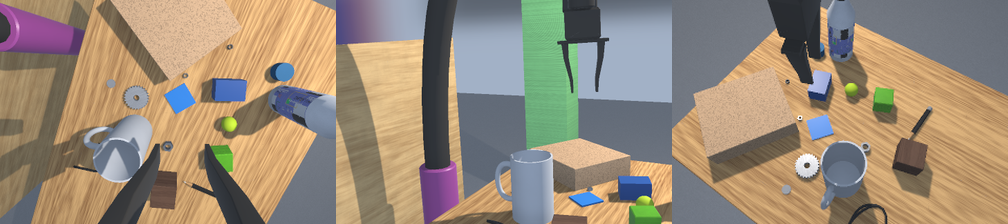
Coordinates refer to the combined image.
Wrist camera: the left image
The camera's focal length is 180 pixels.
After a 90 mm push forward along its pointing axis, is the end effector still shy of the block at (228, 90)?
Yes.
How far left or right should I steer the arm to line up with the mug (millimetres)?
Left 123 mm.
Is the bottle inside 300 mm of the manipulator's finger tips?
Yes.
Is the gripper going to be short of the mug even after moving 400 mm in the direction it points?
No.
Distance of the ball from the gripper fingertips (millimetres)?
215 mm.
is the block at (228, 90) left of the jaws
No.
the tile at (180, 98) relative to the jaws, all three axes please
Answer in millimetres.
Left 4 mm, up 5 mm, forward 213 mm.
